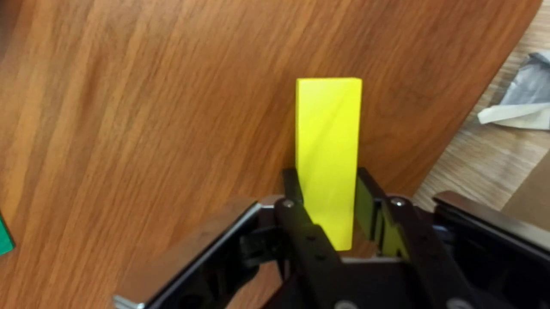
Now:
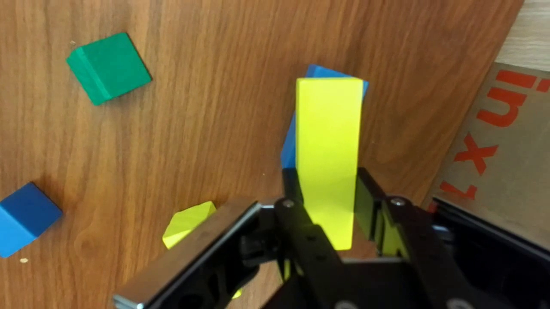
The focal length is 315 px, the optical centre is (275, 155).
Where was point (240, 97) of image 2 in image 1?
[106, 272]
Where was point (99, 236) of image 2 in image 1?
out of view
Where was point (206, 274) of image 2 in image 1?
on the gripper
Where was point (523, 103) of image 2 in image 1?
out of view
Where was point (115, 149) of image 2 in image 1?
out of view
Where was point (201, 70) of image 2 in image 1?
[68, 243]
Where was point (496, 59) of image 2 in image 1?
hidden
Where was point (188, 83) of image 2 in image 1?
[54, 252]
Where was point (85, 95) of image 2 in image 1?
out of view
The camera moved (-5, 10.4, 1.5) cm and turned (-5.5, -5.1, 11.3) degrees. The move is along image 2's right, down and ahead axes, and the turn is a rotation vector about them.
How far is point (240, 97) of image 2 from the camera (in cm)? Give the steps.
In image 1: (106, 272)
Lens distortion: small
With the camera's turn undone = (106, 272) rotated by (5.5, 5.1, -11.3) degrees = (166, 261)
Shift in y = 261 − 97 = 164 px
Pixels from centre = 261 − 155 = 106 px
Depth = (focal length × move down − pixels from centre × move ahead) ÷ shift = (315 × 10.4 − 106 × 1.5) ÷ 164 = (3276 − 159) ÷ 164 = 3117 ÷ 164 = 19.0 cm
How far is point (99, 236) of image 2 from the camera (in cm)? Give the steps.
In image 1: out of view, so can't triangulate
Depth by eye ≈ 22.9 cm
